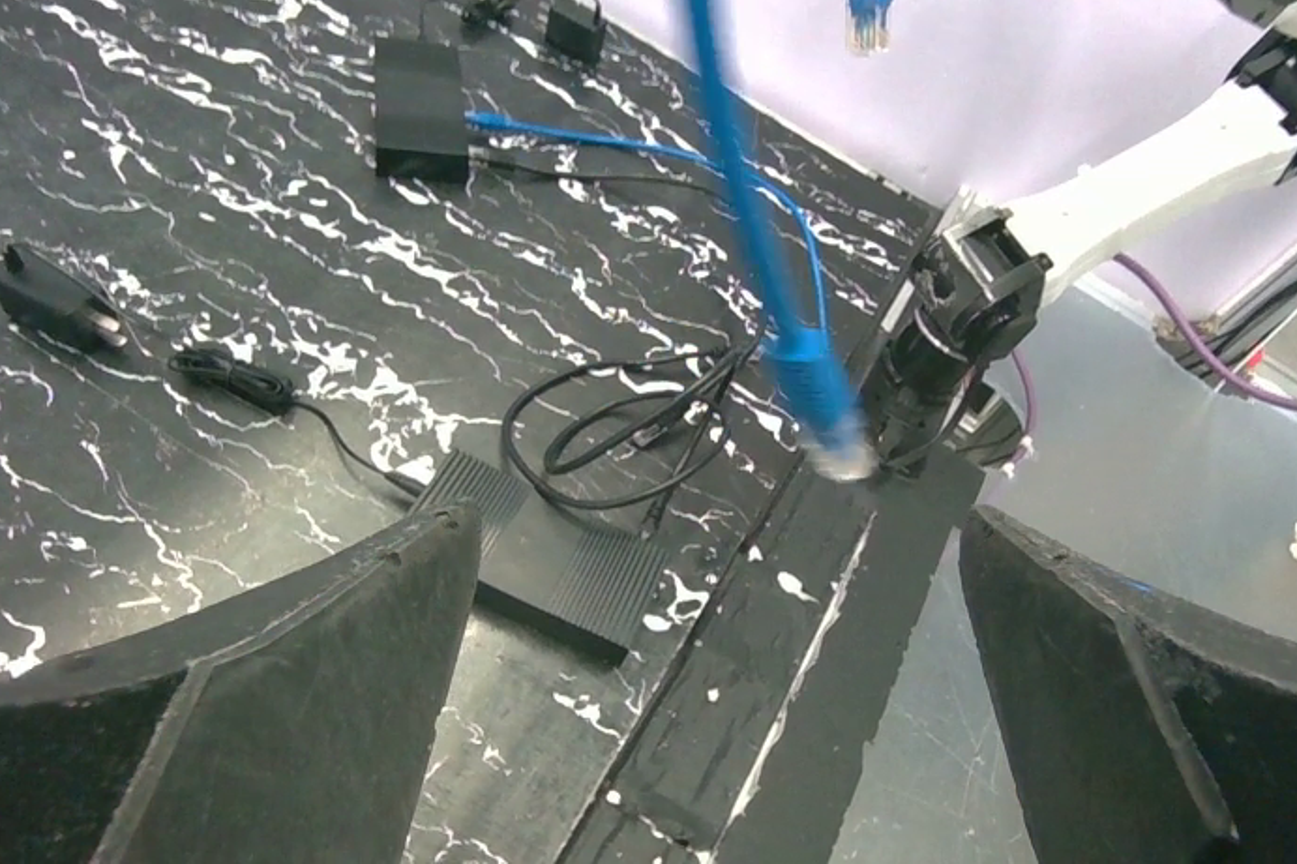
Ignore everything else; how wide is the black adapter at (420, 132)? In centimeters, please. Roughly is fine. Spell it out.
six centimetres
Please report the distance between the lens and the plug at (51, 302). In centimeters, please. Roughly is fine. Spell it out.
forty-three centimetres
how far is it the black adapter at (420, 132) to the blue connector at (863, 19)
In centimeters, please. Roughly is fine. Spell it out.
forty-seven centimetres
